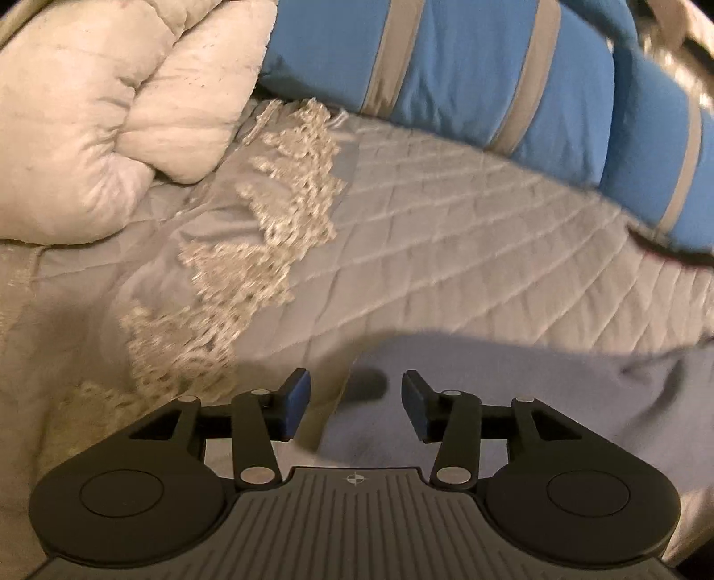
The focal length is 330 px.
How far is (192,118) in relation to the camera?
0.27 meters

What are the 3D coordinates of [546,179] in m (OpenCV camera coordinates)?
(0.309, -0.194, 0.444)

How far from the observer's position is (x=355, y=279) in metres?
0.26

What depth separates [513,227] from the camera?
353mm

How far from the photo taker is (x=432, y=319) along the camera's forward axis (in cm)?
25.2

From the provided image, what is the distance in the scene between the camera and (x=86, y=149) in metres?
0.17

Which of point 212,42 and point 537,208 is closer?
point 212,42

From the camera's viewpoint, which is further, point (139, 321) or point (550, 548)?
point (139, 321)

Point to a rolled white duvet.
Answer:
(103, 116)

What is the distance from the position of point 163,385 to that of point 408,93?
45.3 centimetres

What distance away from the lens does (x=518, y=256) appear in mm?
321

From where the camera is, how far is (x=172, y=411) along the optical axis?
0.278 feet

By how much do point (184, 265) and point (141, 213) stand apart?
0.401 ft

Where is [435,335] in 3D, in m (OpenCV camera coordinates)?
(0.052, 0.022, 0.208)

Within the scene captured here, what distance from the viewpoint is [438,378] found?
0.603 feet

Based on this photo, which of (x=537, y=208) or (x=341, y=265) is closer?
(x=341, y=265)

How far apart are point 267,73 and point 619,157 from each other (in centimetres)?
59.2

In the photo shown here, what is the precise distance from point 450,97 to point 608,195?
345 millimetres
